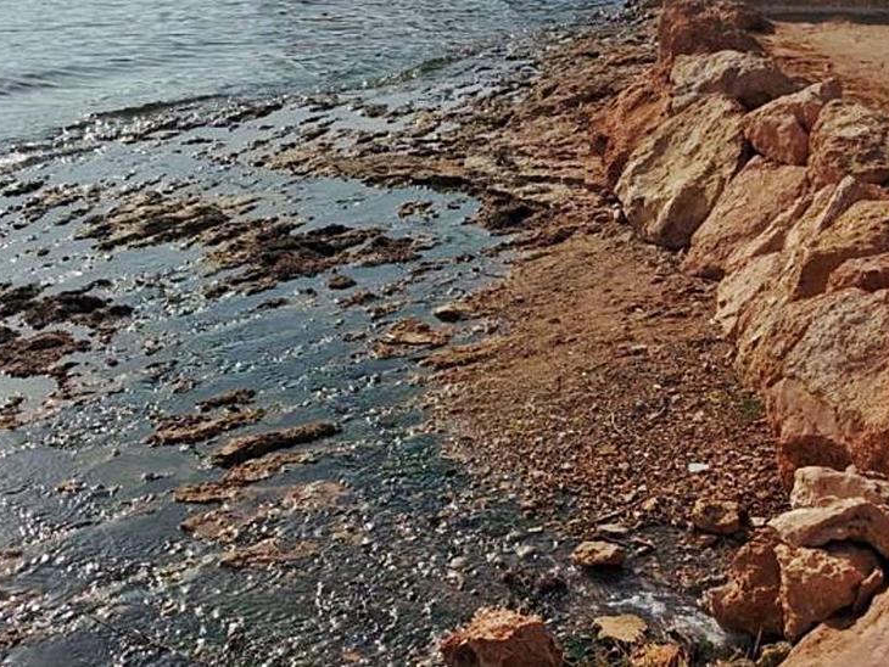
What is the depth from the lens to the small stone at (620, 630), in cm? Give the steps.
Opposite edges: (594, 625), (648, 625)
Physical span across the line of sight: about 24.6 cm
Span in the image = 648 - 594 = 54 px
Focal length: about 1260 px
Distance from the camera = focal length * physical span / span in the image = 1260 * 24.6 / 54 = 574.0 cm
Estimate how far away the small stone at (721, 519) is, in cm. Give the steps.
Opposite edges: (688, 517), (746, 519)
Physical span across the line of sight: about 29.5 cm
Span in the image = sqrt((746 - 688)^2 + (519 - 517)^2) = 58 px
Distance from the camera = focal length * physical span / span in the image = 1260 * 29.5 / 58 = 640.9 cm
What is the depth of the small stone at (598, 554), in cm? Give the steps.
Opposite edges: (570, 556), (627, 554)
Physical span across the line of sight: about 28.3 cm
Span in the image = sqrt((627 - 570)^2 + (556 - 554)^2) = 57 px
Distance from the camera = focal length * physical span / span in the image = 1260 * 28.3 / 57 = 625.6 cm
